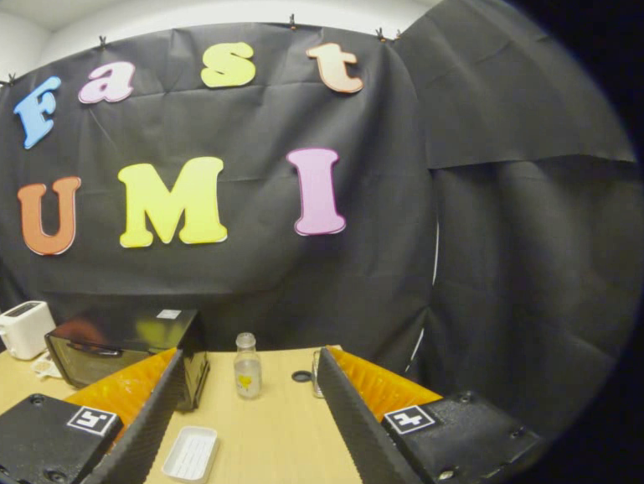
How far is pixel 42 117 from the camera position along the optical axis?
1.585ft

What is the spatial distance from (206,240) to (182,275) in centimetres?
14.8

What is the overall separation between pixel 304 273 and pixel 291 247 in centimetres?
10.2

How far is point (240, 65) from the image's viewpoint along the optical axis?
0.723 m

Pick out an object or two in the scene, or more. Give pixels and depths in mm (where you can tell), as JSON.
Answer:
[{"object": "white rectangular tray", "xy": [191, 454]}, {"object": "small clear bottle", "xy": [248, 367]}, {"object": "dark round cap", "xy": [302, 377], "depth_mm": 597}, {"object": "oven", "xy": [119, 344], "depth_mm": 365}]

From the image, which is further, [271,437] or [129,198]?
[129,198]

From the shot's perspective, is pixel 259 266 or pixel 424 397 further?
pixel 259 266

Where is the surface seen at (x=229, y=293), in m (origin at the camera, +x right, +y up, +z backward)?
(-0.281, -0.180, -0.774)

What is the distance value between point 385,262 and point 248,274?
1.500 feet

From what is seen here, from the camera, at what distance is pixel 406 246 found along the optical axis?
2.978ft

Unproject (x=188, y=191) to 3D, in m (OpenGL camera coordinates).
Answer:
(-0.398, 0.180, -0.732)

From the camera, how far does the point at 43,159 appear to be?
20.87 inches

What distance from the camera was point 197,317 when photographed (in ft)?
1.874

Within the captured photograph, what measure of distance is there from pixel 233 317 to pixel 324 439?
1.743 ft

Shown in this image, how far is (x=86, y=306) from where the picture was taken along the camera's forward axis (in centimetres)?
63.5

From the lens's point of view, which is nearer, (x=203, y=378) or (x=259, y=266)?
(x=203, y=378)

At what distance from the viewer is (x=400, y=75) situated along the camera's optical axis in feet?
2.786

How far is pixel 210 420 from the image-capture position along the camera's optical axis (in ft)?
1.313
